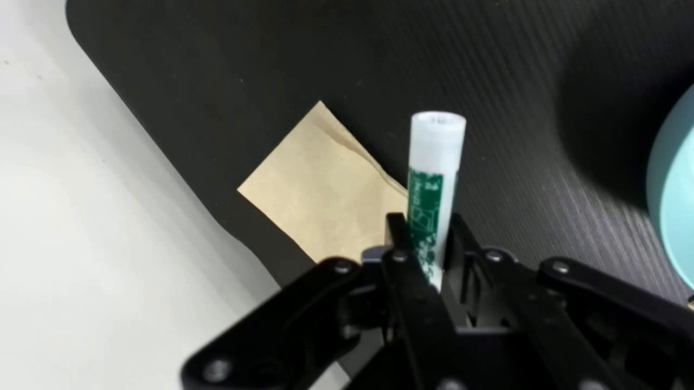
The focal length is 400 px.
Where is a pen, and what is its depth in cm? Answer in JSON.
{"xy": [430, 156], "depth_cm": 13.2}
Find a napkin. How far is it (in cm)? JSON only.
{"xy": [325, 190], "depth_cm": 31.4}
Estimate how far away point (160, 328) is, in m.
0.395
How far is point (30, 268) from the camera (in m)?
0.347
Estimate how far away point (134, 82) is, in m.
0.316
